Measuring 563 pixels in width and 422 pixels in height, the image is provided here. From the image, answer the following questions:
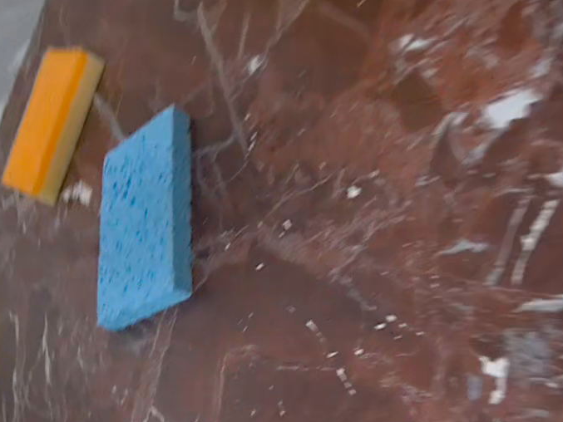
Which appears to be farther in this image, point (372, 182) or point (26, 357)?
point (26, 357)

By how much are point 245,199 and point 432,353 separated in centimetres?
14.8

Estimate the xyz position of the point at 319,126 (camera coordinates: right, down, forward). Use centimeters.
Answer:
(2.2, -3.9, 30.3)

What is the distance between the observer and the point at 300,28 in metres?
0.341

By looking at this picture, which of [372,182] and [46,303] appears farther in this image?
[46,303]

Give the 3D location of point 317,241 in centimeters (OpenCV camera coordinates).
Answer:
(1.9, 1.6, 27.8)

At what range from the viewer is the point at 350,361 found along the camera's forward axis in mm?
241

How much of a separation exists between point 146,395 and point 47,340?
0.135m

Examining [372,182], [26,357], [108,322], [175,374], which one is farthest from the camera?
[26,357]

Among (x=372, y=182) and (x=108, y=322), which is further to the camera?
(x=108, y=322)

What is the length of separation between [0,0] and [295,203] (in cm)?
52.4

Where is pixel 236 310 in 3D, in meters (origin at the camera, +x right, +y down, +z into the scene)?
(-0.023, 0.052, 0.302)

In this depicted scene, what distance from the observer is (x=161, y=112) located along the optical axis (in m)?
0.418

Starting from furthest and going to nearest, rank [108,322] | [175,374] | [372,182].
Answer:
[108,322]
[175,374]
[372,182]

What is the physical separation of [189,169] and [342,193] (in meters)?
0.127

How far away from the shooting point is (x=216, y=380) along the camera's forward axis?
11.60 inches

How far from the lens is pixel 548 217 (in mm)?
202

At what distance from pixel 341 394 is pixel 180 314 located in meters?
0.128

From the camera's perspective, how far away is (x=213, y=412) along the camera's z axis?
0.288 metres

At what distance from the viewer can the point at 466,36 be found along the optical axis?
0.842 feet

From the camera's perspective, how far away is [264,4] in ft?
1.222

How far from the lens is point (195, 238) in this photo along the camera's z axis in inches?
13.67

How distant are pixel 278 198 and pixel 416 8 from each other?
0.111m
